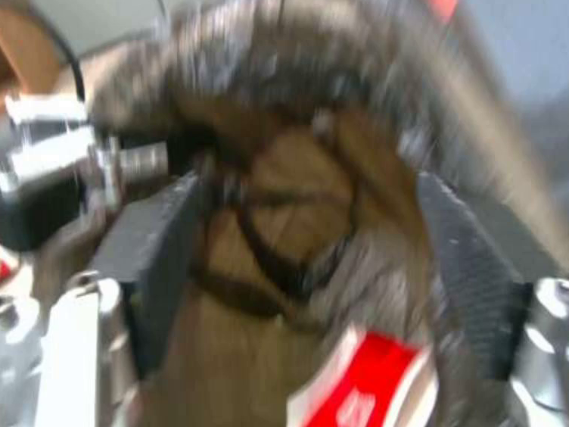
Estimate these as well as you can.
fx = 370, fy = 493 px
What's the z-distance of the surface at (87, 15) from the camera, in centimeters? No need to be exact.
It's about 163 centimeters away.
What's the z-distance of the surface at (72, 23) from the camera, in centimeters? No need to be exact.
It's about 164 centimeters away.
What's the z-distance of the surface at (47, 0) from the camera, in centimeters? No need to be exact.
It's about 158 centimeters away.
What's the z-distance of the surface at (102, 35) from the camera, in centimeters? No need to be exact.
It's about 169 centimeters away.
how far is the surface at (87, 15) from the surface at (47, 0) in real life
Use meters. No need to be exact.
approx 0.16 meters
